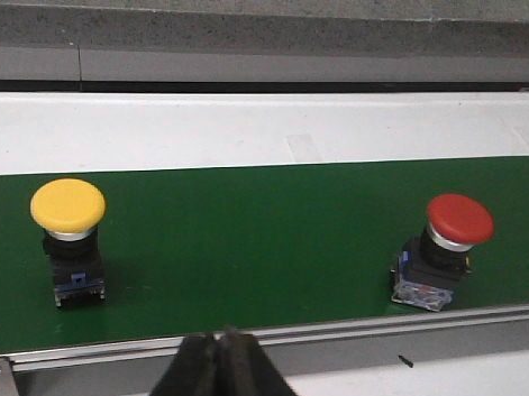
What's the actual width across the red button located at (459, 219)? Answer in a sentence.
The breadth of the red button located at (459, 219) is about 3.6 centimetres.
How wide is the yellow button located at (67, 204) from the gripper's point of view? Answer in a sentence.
The true width of the yellow button located at (67, 204) is 3.8 centimetres.
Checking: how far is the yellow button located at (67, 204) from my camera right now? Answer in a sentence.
The yellow button located at (67, 204) appears at a camera distance of 29.0 centimetres.
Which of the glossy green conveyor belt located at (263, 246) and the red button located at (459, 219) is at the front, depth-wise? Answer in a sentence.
Comparing the glossy green conveyor belt located at (263, 246) and the red button located at (459, 219), the smaller distance from the camera belongs to the red button.
